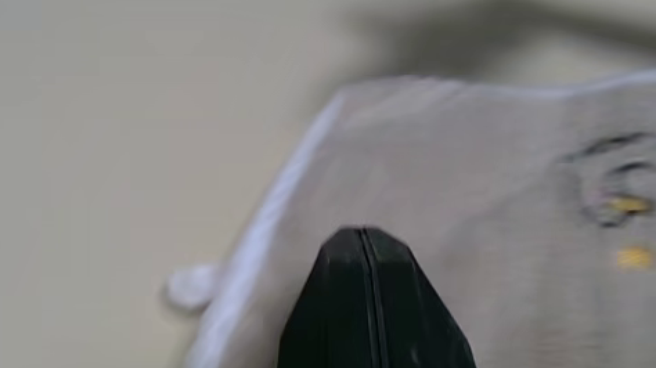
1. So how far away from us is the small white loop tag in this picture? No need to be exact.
8 inches
